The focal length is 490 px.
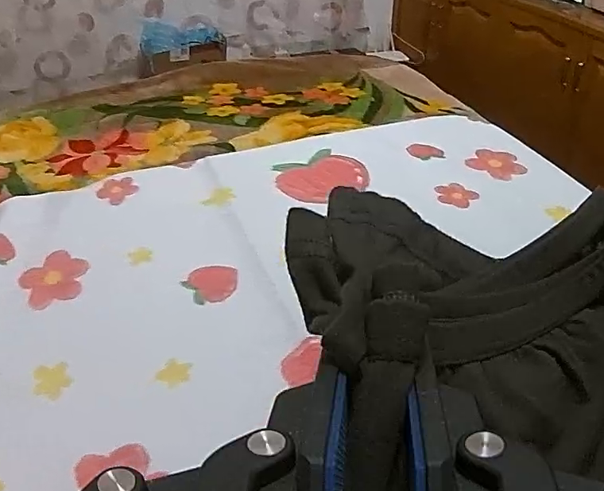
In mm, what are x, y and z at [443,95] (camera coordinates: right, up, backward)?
(368, 399, -1235)

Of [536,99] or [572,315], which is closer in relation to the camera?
[572,315]

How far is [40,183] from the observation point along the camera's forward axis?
0.896m

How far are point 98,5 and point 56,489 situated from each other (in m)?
1.897

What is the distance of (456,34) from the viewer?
1.696 metres

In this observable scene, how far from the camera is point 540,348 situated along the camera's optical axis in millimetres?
129

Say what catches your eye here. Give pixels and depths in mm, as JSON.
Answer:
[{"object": "white sheet", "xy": [133, 302], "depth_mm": 286}, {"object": "black pants", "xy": [516, 317], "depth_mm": 132}, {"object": "wooden cabinet", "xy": [588, 79], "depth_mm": 1197}]

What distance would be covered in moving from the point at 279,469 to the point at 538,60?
1617 millimetres

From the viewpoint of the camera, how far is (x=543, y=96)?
1386mm

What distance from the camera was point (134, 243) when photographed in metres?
0.328

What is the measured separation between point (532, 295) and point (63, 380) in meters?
0.231

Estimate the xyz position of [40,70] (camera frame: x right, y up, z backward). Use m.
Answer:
(-1.065, 0.674, -1.689)

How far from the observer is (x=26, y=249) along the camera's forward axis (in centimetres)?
32.3

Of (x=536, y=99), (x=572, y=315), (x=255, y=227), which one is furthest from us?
(x=536, y=99)

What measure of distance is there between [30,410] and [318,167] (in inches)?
11.05

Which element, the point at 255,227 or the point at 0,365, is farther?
the point at 255,227

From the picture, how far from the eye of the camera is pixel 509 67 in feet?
4.901

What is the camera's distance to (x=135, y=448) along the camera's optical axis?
0.687 ft
